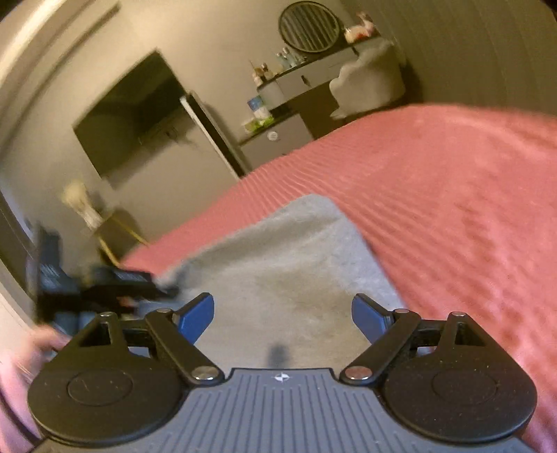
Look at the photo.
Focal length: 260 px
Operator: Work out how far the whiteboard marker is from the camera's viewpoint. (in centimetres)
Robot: Not in frame
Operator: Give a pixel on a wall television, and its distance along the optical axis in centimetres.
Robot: (x=129, y=115), 154.3 centimetres
